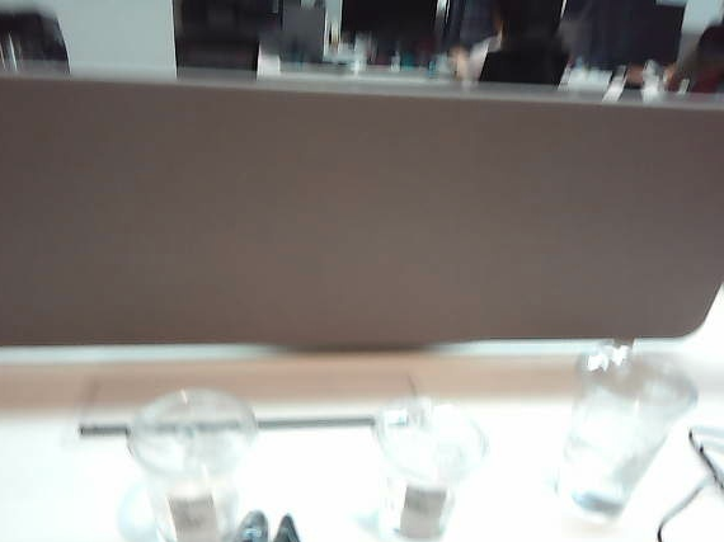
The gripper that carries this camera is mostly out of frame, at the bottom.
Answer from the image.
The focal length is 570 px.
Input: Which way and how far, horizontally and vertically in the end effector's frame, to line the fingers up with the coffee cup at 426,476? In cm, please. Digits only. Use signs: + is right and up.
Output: (8.1, -24.7)
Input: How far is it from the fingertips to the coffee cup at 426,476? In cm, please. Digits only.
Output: 36.6
